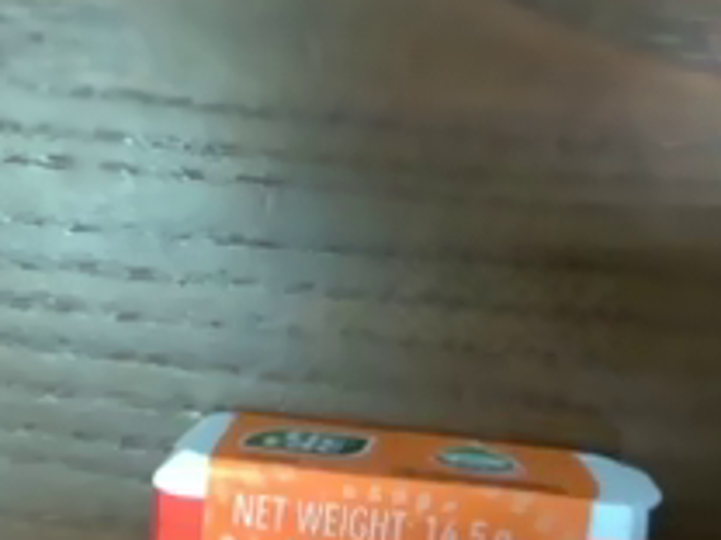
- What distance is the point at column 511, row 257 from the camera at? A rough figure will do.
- 10 cm
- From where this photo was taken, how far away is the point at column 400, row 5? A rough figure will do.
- 10 cm
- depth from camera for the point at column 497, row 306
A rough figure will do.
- 10 cm
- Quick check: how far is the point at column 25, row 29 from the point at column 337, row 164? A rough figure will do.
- 3 cm
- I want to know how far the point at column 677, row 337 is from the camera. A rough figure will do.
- 10 cm
